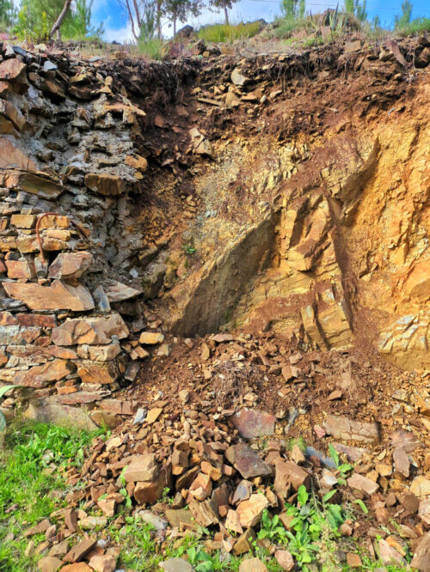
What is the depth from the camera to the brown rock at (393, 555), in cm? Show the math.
Edge pixels: (377, 543), (406, 566)
Real span parallel to the image plane ≈ 27.9 cm
Span in pixels = √((406 − 377)² + (566 − 543)²) = 37 px
Focal length ≈ 330 px
Distance = focal length × real span ÷ span in pixels = 330 × 27.9 ÷ 37 = 248.8 cm
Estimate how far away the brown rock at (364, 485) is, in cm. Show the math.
Edge pixels: (348, 478), (377, 490)
Real span parallel to the image plane ≈ 29.4 cm
Span in pixels = √((377 − 348)² + (490 − 478)²) = 31 px
Distance = focal length × real span ÷ span in pixels = 330 × 29.4 ÷ 31 = 313.0 cm
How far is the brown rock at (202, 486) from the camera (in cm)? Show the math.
Edge pixels: (209, 475), (195, 499)
Real span parallel to the image plane ≈ 23.2 cm
Span in pixels = √((209 − 195)² + (499 − 475)²) = 28 px
Distance = focal length × real span ÷ span in pixels = 330 × 23.2 ÷ 28 = 273.4 cm
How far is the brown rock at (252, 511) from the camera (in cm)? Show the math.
Edge pixels: (263, 494), (241, 526)
Real span parallel to the image plane ≈ 31.5 cm
Span in pixels = √((263 − 241)² + (526 − 494)²) = 39 px
Distance = focal length × real span ÷ span in pixels = 330 × 31.5 ÷ 39 = 266.5 cm
